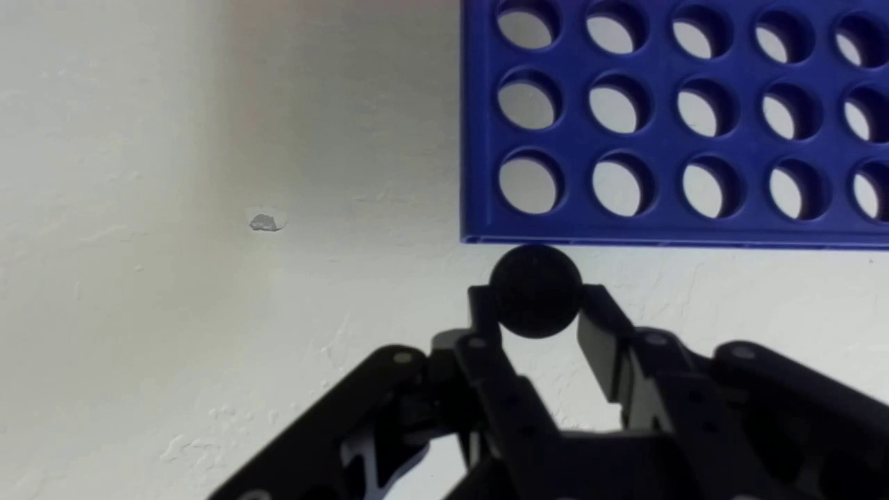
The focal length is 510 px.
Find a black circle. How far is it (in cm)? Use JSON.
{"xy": [535, 291], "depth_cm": 16.7}
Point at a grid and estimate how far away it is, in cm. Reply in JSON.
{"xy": [577, 225], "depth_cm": 18.0}
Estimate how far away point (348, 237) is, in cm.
26.3
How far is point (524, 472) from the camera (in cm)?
7.6
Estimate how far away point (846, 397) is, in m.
0.103
